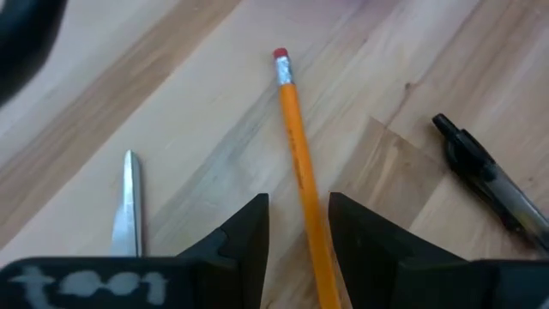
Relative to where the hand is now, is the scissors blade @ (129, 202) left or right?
Left.

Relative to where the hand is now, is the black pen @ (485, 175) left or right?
Right.

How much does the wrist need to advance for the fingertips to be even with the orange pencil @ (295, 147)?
Approx. 1.7 centimetres.

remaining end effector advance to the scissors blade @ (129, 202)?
Approx. 0.6 centimetres.

